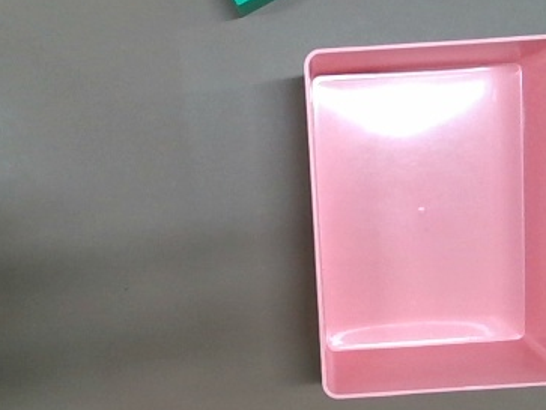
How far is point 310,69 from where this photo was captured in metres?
0.524

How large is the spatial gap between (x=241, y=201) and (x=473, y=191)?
24.7 centimetres

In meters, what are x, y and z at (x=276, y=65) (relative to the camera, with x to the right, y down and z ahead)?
(0.003, -0.145, 0.612)

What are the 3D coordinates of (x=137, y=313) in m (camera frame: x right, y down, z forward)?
(-0.150, 0.120, 0.643)

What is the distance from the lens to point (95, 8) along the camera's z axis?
61.0 cm

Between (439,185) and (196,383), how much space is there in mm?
346

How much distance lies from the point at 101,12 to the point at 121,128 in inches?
4.73

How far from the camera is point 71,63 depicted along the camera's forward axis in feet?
2.023

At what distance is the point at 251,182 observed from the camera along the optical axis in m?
0.625

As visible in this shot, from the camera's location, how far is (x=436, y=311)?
632 mm

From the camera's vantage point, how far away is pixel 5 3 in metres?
0.612

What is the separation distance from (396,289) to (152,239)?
0.271m

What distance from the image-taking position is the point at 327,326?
0.637 meters

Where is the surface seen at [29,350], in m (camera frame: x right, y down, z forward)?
(-0.274, 0.165, 0.650)

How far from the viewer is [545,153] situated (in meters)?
0.574

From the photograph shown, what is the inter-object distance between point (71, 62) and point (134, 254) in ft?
0.703

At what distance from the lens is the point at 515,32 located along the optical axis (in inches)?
23.70

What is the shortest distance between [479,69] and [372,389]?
0.343 metres
